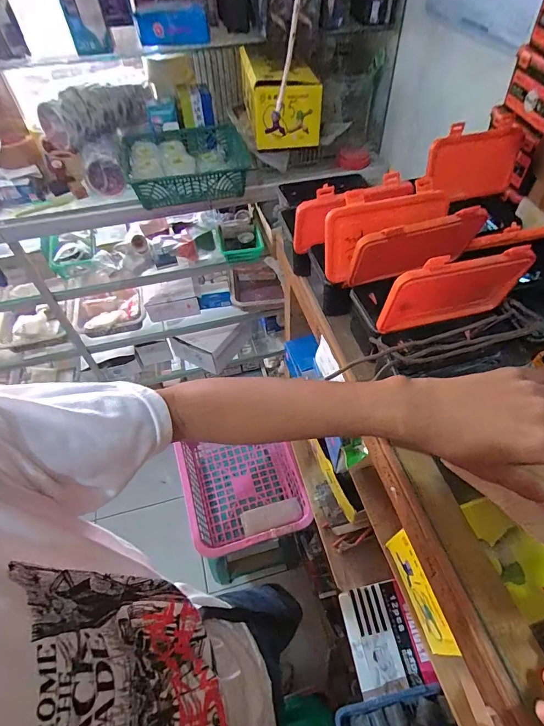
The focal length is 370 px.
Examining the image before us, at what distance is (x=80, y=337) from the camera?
1.287 meters

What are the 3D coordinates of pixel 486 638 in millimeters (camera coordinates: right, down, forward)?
(174, 225, 269)

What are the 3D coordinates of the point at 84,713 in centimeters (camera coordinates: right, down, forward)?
(-12.2, 23.1, 22.0)

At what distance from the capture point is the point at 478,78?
2.677 feet

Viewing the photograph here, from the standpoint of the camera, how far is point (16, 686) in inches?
7.66

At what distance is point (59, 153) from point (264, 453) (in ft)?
3.088

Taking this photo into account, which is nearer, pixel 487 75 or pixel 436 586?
pixel 436 586

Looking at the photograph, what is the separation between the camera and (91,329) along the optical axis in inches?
50.34

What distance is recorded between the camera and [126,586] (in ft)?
1.110

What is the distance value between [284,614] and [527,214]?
2.619 ft

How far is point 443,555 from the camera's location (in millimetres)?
313

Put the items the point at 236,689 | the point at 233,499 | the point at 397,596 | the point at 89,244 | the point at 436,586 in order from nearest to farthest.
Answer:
the point at 436,586 < the point at 236,689 < the point at 397,596 < the point at 233,499 < the point at 89,244

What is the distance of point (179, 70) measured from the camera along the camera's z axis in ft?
3.798

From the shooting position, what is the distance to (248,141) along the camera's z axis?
1069mm

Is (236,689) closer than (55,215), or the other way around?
(236,689)

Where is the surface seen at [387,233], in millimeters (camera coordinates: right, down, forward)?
(114, -121, 373)

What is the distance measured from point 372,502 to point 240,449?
61.1 cm

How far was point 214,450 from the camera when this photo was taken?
1.162 m

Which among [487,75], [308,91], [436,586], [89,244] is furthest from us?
[89,244]

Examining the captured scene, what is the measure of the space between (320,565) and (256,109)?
4.390 feet

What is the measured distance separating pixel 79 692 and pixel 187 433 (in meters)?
0.221

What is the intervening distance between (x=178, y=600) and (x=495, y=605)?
0.318 metres

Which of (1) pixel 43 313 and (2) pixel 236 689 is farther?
(1) pixel 43 313
